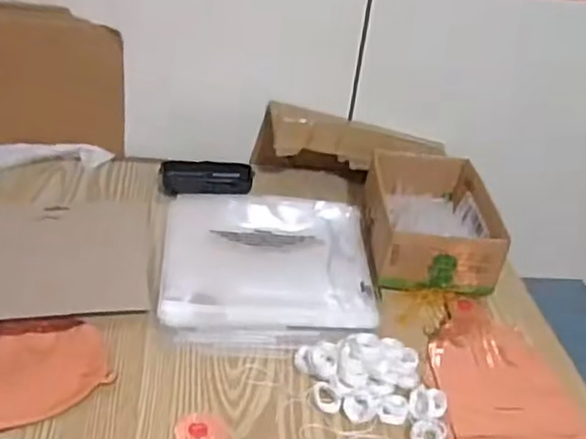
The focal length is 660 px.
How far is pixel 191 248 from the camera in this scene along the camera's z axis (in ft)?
2.295

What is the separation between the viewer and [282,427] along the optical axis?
1.738ft

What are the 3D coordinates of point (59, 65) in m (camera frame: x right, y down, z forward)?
(-0.282, -0.187, 0.805)

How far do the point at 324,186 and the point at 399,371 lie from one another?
34.8cm

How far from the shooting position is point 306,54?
2.718 feet

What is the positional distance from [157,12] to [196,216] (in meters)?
0.243

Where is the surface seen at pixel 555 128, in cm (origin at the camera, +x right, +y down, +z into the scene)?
(39.8, -13.8, 100.5)

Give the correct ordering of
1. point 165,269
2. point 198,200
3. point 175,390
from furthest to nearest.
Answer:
point 198,200 → point 165,269 → point 175,390

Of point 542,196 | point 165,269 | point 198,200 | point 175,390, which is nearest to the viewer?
point 175,390

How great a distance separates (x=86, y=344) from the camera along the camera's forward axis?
580 millimetres

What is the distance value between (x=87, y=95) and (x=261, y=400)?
18.40 inches

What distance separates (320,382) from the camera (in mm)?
563

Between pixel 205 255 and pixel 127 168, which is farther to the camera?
pixel 127 168

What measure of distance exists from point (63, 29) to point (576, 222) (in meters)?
0.785

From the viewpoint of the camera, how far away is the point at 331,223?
758mm

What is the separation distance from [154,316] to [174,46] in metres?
0.351

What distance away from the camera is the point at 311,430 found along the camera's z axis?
0.530 metres

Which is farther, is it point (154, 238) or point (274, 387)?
point (154, 238)

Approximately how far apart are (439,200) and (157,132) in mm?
365

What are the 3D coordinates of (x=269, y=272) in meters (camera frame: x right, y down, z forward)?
(-0.024, 0.055, 0.690)

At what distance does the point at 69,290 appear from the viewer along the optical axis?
2.047 ft

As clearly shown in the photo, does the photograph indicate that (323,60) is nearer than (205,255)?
No

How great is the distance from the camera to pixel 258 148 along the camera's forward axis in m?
0.877
